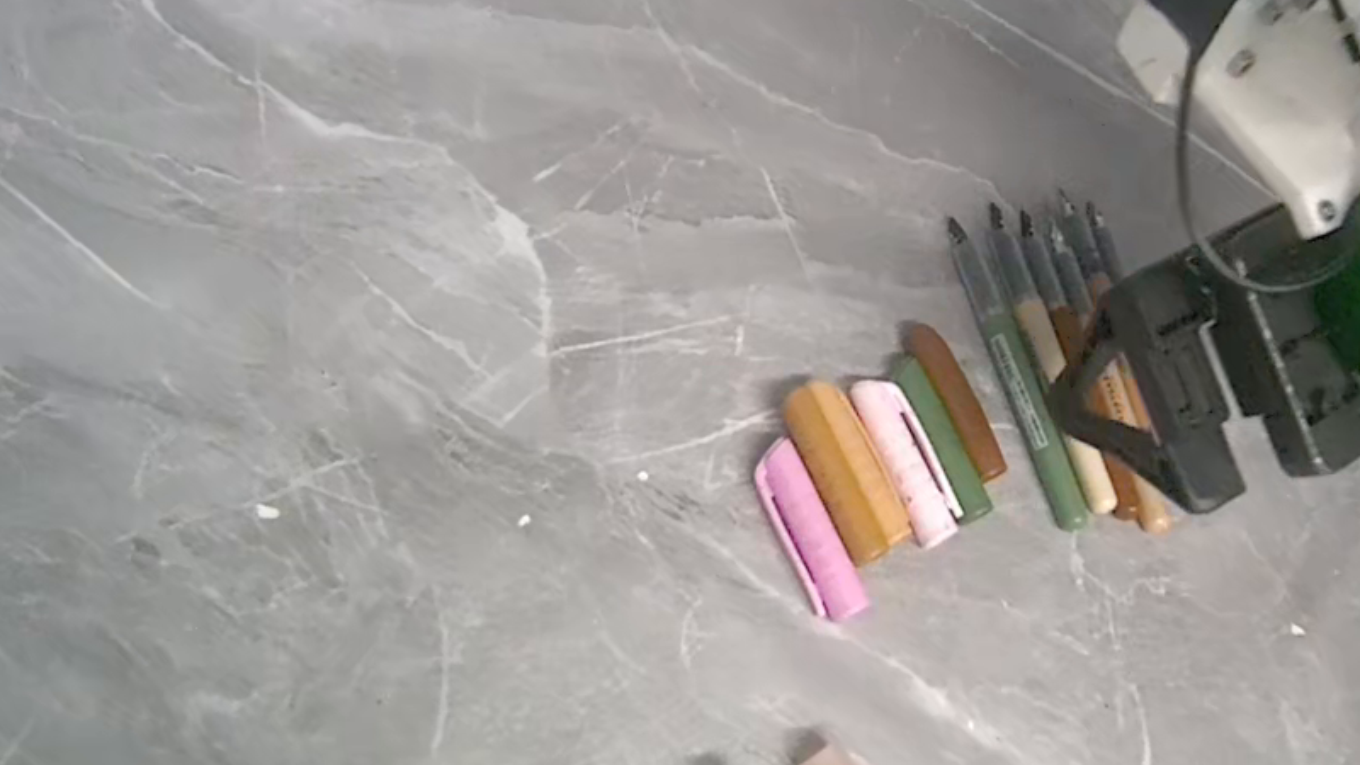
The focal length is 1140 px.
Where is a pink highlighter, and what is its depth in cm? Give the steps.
Position in the image: (791, 497)
Edge pixels: (768, 451), (849, 619)
Apparent size = √((849 - 768)² + (619 - 451)²) = 187 px
Physical size ≈ 5.6 cm
Distance = focal length × physical size / apparent size = 1140 × 5.6 / 187 = 34.1 cm
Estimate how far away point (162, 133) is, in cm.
35.2
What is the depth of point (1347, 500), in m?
0.47
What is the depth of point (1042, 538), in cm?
40.8
